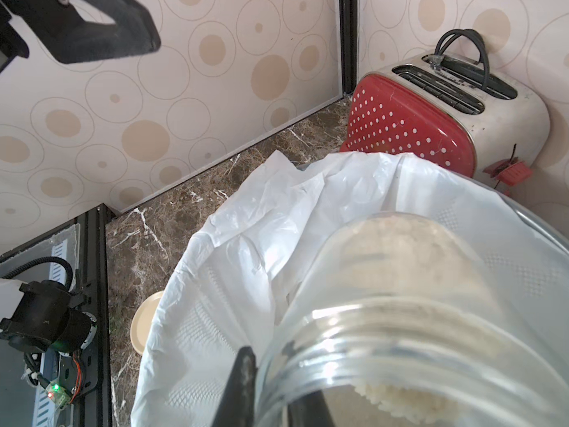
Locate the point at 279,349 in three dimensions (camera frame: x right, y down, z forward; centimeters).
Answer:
(-0.2, 3.6, 8.0)

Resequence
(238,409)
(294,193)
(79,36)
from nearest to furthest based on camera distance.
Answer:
1. (238,409)
2. (79,36)
3. (294,193)

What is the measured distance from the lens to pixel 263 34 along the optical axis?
60.3 centimetres

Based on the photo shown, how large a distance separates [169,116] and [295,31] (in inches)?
13.60

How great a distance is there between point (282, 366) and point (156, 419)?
127 millimetres

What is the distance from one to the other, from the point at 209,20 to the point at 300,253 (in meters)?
0.52

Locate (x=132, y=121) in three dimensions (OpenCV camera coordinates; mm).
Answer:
(-341, -193, 592)

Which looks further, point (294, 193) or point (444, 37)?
point (444, 37)

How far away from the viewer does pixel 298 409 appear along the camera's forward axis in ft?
0.23

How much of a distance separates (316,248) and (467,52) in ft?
1.40

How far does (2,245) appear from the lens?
641 millimetres

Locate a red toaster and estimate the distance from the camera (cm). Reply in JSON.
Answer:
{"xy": [434, 115], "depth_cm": 37.1}

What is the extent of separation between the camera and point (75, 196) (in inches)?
25.34

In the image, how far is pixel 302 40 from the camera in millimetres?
654

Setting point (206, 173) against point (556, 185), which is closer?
point (556, 185)

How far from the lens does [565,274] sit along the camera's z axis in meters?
0.16

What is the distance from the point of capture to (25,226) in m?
0.64

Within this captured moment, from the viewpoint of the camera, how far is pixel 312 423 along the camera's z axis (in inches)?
2.53
